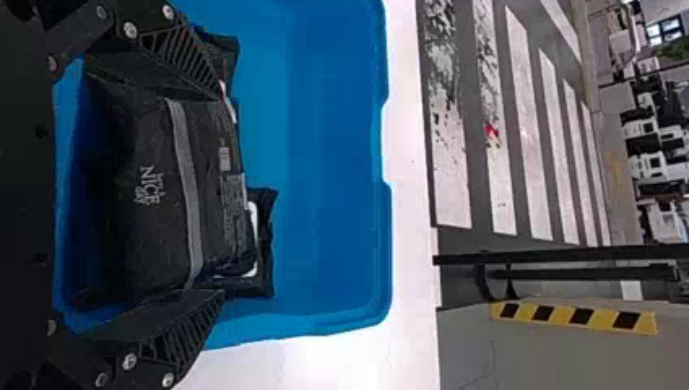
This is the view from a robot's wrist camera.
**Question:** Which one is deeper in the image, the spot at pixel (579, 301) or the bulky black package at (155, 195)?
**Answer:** spot at pixel (579, 301)

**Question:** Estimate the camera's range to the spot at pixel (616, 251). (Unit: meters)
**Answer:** 1.14

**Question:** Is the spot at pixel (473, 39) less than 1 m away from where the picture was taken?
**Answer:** no

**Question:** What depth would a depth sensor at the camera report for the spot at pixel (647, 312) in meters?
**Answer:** 1.70

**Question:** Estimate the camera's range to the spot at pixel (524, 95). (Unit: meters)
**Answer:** 3.30

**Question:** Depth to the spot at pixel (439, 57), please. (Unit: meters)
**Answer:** 2.24

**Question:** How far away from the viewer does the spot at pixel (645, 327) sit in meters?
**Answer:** 1.65

